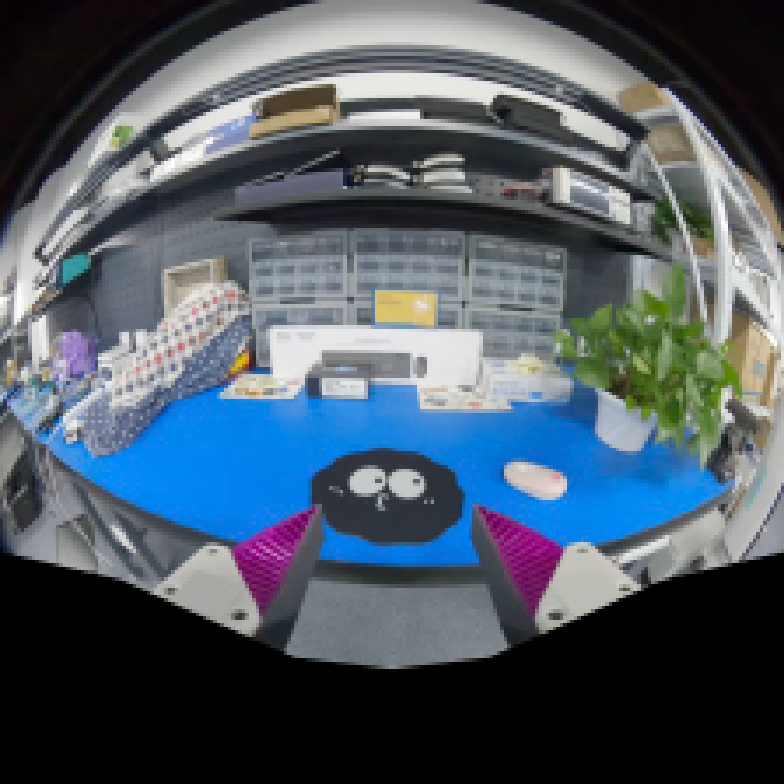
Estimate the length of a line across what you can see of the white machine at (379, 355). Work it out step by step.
True size ~ 54.0 cm
Edge pixels: (270, 352), (480, 358)
Size in pixels = sqrt((480 - 270)**2 + (358 - 352)**2) = 210 px
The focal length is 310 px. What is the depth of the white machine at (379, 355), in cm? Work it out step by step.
Distance from the camera = focal length * true size / size in pixels = 310 * 54.0 / 210 = 79.7 cm
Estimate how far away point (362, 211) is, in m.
0.81
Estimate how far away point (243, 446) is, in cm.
50.3
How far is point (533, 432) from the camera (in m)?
0.56
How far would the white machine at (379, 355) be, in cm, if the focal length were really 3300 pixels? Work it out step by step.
Distance from the camera = focal length * true size / size in pixels = 3300 * 54.0 / 210 = 848.6 cm
